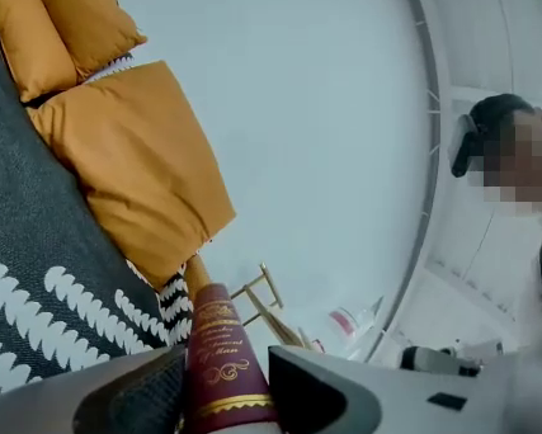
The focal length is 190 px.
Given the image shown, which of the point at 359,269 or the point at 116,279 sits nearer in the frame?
the point at 116,279

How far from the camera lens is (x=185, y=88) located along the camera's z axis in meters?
0.566

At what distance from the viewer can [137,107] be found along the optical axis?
0.354m

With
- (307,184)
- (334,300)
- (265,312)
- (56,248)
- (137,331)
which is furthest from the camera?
(334,300)

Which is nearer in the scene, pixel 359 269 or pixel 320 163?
pixel 320 163

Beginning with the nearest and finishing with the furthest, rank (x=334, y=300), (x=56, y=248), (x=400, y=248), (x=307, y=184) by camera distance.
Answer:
(x=56, y=248) → (x=307, y=184) → (x=334, y=300) → (x=400, y=248)

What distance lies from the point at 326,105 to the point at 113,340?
3.671 feet

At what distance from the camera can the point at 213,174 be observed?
0.547m

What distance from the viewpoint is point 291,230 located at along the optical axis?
3.335ft

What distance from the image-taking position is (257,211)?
86.6 centimetres

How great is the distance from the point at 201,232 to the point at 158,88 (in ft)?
1.355

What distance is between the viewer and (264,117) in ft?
2.458

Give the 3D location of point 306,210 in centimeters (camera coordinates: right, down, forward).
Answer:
(18.7, -3.8, 102.9)

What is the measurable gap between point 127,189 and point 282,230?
2.462 feet

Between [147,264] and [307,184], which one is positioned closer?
[147,264]

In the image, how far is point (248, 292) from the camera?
82.8 cm

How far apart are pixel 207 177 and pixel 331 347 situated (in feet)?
4.204

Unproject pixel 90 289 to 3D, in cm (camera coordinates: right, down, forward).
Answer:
(-24.7, 9.5, 17.7)

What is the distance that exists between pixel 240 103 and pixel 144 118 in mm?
408

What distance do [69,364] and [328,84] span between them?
120.3 cm

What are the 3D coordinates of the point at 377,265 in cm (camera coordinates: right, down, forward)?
(107.9, 45.0, 182.4)

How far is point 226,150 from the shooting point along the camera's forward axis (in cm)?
70.8

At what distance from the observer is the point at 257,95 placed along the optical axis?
0.704 m
